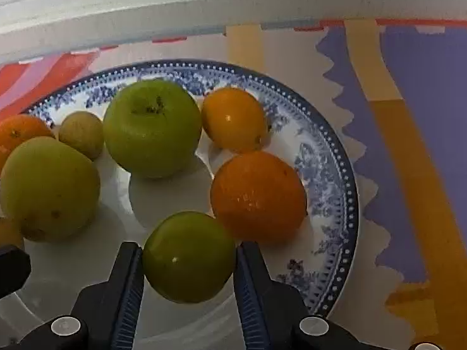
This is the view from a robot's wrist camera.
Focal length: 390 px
Q: How wide must the gripper open to fit around the small green fruit at [189, 256]?
[A] 42 millimeters [B] 28 millimeters
A: B
Q: how far away is the small green fruit at [189, 256] from the camera in this shot
[A] 62 millimeters [B] 201 millimeters [C] 111 millimeters [D] 34 millimeters
A: C
